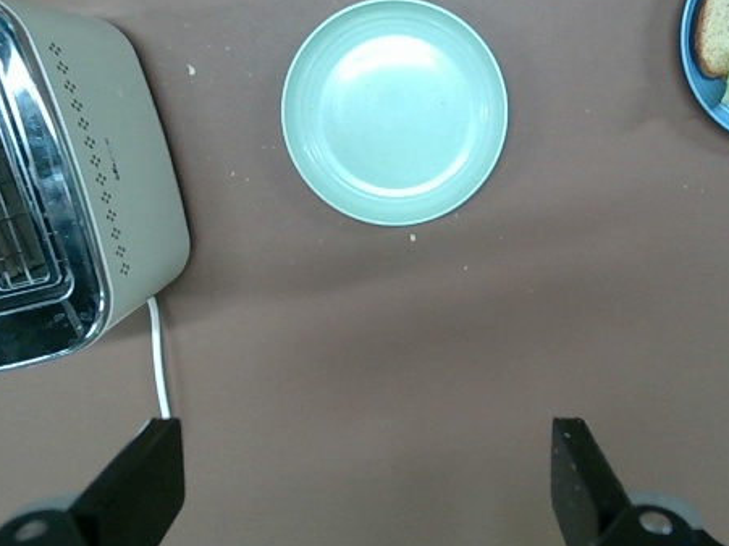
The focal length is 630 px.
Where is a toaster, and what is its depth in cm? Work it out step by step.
Pixel: (28, 102)
Edges: (37, 7), (37, 361)
Apparent size = 361 − 7 = 354 px
True size ≈ 24.2 cm
Distance from the camera = focal length × true size ÷ apparent size = 630 × 24.2 ÷ 354 = 43.1 cm
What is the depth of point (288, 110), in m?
0.553
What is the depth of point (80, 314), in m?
0.417
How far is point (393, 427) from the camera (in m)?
0.623
